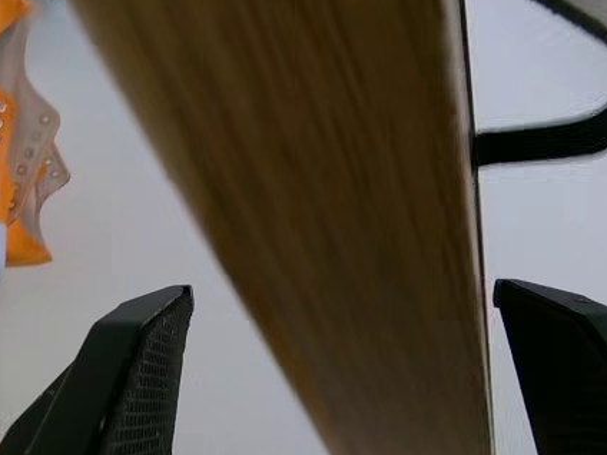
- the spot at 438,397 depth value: 10.5cm
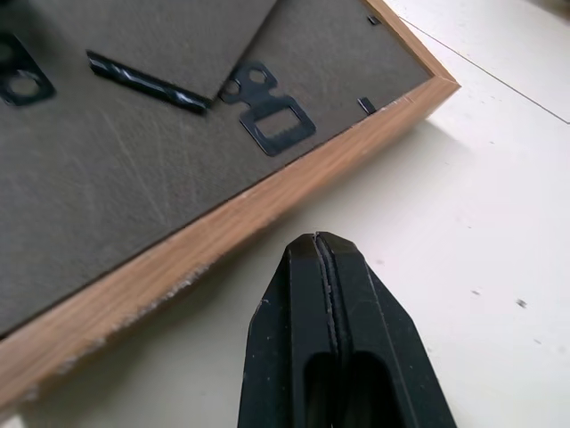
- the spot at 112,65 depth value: 9.7cm
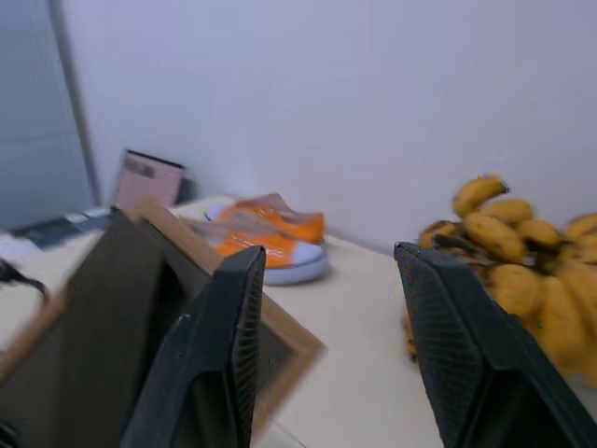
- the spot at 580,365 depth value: 32.1cm
